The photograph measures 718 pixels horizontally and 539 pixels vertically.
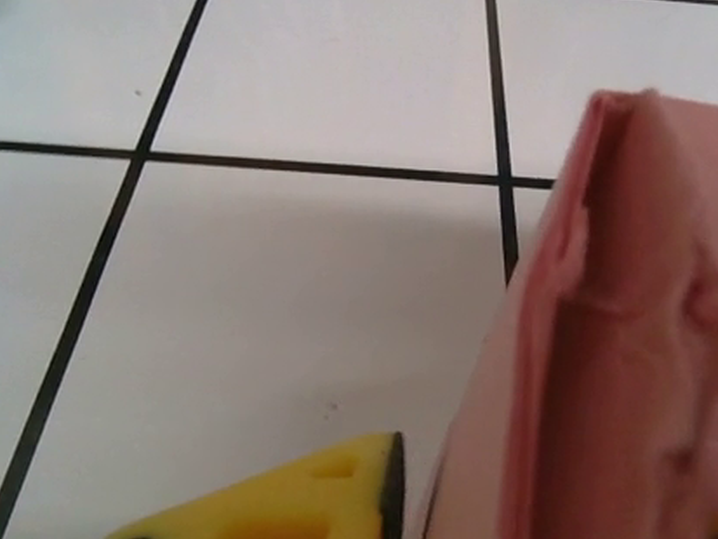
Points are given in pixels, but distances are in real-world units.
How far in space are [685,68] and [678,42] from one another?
0.048ft

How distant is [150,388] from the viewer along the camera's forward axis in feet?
0.496

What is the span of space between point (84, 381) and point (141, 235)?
0.039 metres

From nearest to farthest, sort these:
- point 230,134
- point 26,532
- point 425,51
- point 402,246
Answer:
point 26,532, point 402,246, point 230,134, point 425,51

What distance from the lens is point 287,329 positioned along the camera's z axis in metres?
0.159

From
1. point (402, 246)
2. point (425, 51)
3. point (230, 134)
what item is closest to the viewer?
point (402, 246)

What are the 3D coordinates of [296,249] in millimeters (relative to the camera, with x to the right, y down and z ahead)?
(-15, -5, 172)

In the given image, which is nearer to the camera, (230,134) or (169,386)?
(169,386)

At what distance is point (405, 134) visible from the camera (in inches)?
7.73

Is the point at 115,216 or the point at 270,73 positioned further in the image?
the point at 270,73

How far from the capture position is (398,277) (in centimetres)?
16.8

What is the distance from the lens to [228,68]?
21.2cm

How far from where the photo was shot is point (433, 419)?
14.7 centimetres

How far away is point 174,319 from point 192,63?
91mm

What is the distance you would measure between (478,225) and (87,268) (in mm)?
96

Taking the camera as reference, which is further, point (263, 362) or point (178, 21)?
point (178, 21)

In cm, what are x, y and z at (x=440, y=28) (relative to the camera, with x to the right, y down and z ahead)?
(2.8, -8.1, 22.6)

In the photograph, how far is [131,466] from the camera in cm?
14.2

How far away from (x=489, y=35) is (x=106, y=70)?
0.122 meters

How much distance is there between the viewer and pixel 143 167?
187 mm

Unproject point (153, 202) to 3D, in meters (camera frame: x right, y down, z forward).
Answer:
(-0.052, -0.017, 0.180)

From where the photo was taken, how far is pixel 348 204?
0.181 m
